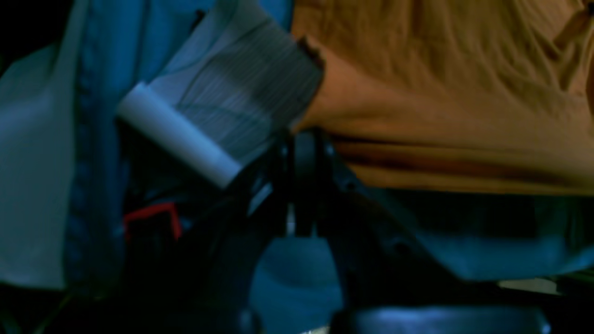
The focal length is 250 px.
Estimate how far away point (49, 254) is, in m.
0.132
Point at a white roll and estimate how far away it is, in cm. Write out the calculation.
Position in the image: (178, 134)
Endpoints: (167, 151), (191, 123)
Apparent size = sqrt((191 - 167)**2 + (151 - 123)**2) = 37 px
Physical size ~ 2.0 cm
Depth = focal length * physical size / apparent size = 250 * 2.0 / 37 = 13.5 cm
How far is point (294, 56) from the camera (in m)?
0.167
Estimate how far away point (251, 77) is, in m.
0.163
